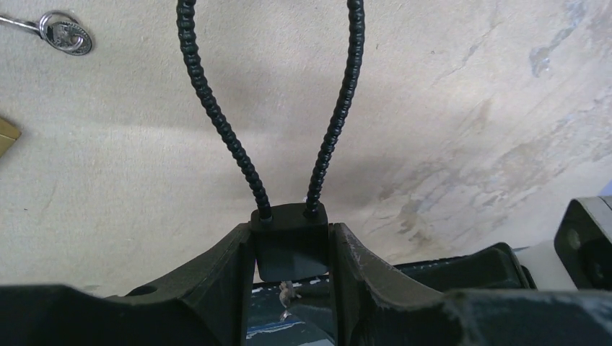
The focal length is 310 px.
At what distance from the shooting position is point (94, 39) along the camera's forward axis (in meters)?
0.136

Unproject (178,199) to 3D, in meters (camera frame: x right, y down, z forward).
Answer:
(-0.085, 0.015, 0.199)

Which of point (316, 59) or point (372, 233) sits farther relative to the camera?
point (372, 233)

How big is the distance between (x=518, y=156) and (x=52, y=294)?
394 millimetres

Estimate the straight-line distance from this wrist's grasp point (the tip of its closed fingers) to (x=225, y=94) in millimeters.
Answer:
84

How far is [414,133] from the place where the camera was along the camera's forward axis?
0.818 feet

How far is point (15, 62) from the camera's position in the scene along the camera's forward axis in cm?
13.0

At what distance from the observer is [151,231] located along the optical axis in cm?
20.6

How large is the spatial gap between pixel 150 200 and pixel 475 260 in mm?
196

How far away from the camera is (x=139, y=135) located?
167 millimetres

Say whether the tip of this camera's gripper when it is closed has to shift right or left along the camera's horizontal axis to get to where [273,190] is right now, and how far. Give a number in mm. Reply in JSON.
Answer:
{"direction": "left", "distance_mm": 20}

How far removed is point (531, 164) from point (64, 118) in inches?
16.79

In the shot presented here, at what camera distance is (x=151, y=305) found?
4.6 cm

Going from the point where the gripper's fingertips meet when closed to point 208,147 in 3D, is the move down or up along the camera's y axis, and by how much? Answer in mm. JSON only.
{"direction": "up", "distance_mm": 42}

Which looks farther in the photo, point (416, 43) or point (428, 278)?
point (416, 43)

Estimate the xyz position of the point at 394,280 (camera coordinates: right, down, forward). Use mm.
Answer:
(22, 27, 81)

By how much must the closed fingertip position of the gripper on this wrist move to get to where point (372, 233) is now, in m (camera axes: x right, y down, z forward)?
(0.068, 0.033, 0.159)

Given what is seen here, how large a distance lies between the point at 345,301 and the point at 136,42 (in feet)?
0.471

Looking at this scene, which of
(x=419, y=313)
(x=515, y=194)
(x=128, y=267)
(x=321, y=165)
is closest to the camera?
(x=419, y=313)

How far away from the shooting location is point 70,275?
0.201 m

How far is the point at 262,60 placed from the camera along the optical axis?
0.169 meters

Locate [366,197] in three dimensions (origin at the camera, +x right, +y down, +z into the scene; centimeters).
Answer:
(4.9, 1.9, 27.3)

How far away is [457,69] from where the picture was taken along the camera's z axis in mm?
228

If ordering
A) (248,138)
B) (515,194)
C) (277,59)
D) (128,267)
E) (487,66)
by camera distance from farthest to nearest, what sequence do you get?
(515,194) > (487,66) > (128,267) > (248,138) > (277,59)

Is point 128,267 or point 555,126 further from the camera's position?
point 555,126

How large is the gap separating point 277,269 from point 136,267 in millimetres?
137

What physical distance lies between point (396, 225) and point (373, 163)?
0.318ft
